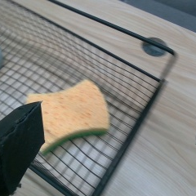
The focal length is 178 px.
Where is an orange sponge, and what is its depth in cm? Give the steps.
Position in the image: (72, 111)
Edges: (63, 90), (76, 138)
Span in pixels = sqrt((76 - 63)^2 + (138 - 90)^2) = 50 px
Physical span ≈ 6.4 cm
Depth = focal length * physical span / span in pixels = 178 * 6.4 / 50 = 22.8 cm
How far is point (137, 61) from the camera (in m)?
0.303
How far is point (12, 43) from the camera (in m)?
0.305
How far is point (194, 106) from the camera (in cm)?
26.5
